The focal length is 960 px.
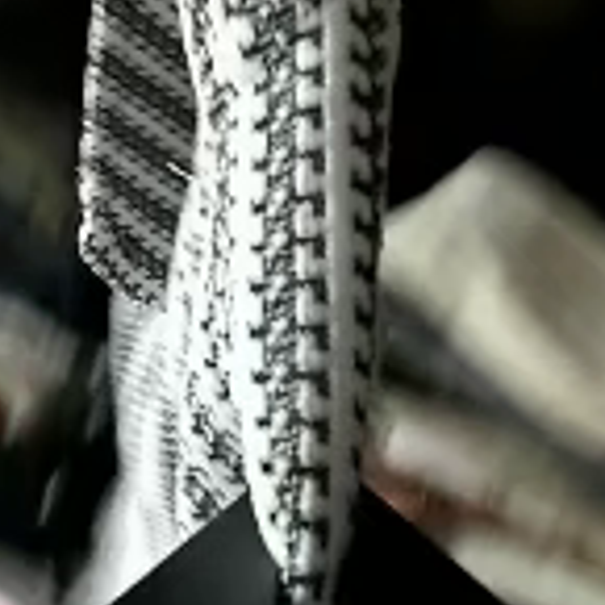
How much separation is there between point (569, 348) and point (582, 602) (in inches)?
6.91

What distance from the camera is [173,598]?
0.361 ft

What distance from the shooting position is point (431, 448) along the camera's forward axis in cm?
72.1

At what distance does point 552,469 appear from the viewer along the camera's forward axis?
68.0cm

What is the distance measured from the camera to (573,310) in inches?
27.32

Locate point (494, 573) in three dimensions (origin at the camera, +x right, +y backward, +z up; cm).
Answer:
(13.9, -69.6, -19.6)

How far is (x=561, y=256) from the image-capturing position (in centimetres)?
71.5

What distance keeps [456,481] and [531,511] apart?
0.186ft

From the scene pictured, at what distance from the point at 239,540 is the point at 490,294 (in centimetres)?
59.4

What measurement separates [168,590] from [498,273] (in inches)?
24.32

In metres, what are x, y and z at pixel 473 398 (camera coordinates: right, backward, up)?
(0.124, -0.707, -0.070)

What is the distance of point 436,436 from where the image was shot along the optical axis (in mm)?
719

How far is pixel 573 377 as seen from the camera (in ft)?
2.21

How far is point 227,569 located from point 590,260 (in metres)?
0.64

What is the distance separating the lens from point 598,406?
66.3cm

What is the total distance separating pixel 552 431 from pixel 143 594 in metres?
0.60

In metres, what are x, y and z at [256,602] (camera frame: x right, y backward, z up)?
(-0.006, -0.114, -0.036)

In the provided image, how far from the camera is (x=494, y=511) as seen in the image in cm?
70.1
